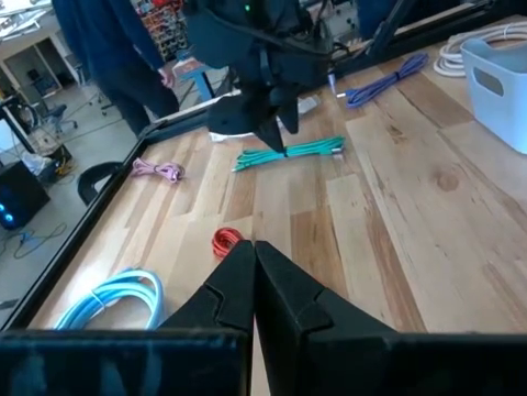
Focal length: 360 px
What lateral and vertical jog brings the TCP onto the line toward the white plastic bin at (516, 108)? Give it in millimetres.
240 mm right, 27 mm up
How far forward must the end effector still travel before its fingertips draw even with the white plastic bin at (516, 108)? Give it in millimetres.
216 mm
